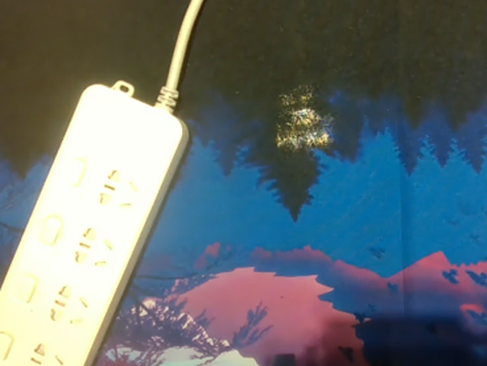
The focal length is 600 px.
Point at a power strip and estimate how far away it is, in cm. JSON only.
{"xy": [104, 189], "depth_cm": 39.8}
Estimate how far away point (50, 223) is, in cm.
39.9
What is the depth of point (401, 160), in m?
0.426
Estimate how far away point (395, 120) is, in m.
0.425
